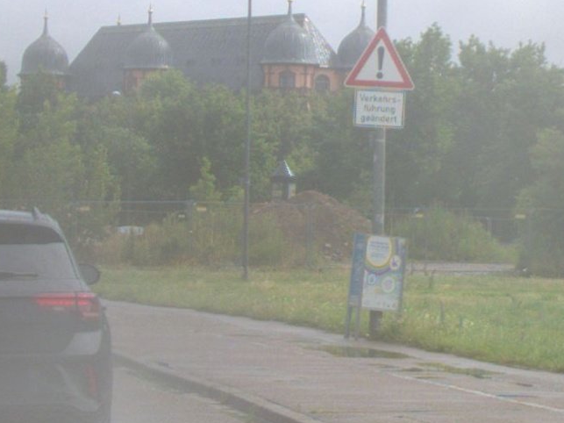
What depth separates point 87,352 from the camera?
16679 mm

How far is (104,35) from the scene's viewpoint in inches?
1413

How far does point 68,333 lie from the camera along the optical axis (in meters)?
16.7

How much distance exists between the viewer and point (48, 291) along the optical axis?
1668cm

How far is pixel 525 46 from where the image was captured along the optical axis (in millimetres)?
35764
